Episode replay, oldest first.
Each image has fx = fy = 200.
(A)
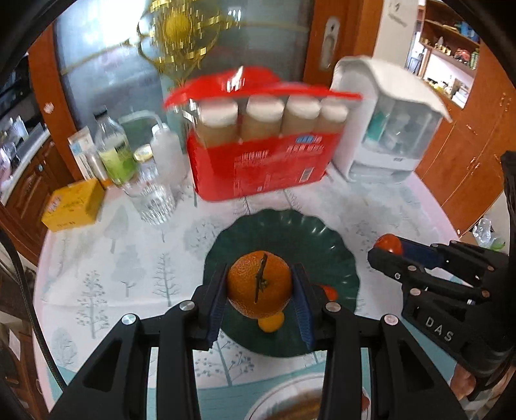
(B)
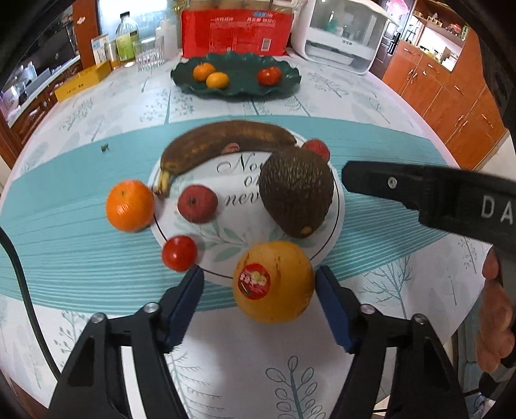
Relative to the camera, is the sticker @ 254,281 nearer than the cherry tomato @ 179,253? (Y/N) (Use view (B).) Y.
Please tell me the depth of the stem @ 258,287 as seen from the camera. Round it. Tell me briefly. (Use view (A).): 10 centimeters or so.
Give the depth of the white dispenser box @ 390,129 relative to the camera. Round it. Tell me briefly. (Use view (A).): Approximately 34 centimeters.
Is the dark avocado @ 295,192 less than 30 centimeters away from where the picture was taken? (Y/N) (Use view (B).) Y.
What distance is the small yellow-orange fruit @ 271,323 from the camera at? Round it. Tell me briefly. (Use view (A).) 23 centimeters, roughly.
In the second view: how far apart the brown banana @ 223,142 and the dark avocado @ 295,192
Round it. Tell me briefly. Best guess: 10 centimeters.
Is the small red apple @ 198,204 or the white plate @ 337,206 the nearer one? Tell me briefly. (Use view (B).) Should be the small red apple.
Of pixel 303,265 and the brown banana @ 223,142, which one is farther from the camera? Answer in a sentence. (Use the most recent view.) The brown banana @ 223,142 is deeper.
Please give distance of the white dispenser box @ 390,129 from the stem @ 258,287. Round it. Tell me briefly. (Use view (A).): Close to 45 centimeters.
